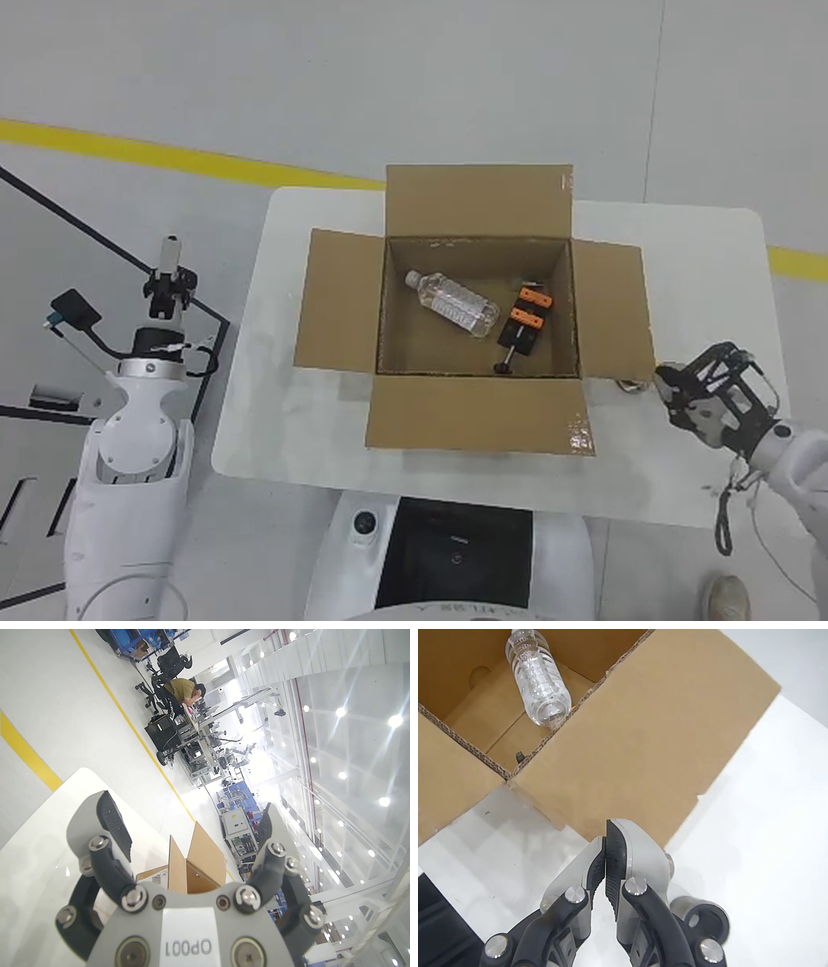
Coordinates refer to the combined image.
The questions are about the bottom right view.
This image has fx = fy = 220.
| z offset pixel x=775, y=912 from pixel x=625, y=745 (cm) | 9.7 |
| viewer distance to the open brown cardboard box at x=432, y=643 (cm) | 29.5 |
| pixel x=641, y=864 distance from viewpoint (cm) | 8.6 |
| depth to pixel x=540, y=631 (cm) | 35.6 |
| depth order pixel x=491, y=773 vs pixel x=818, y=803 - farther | pixel x=818, y=803 |
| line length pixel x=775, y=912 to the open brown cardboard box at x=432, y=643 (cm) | 59.6 |
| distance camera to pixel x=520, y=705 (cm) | 38.6 |
